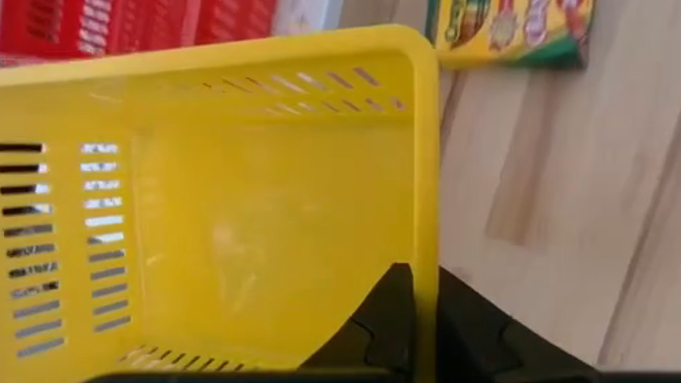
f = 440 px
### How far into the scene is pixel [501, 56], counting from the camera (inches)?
11.0 in

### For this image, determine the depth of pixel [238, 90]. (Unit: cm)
12.6 cm

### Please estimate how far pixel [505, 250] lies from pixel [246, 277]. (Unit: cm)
19.6 cm

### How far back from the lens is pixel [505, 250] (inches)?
11.7 in

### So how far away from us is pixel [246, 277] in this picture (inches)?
6.9 in

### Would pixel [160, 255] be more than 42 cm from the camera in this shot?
No

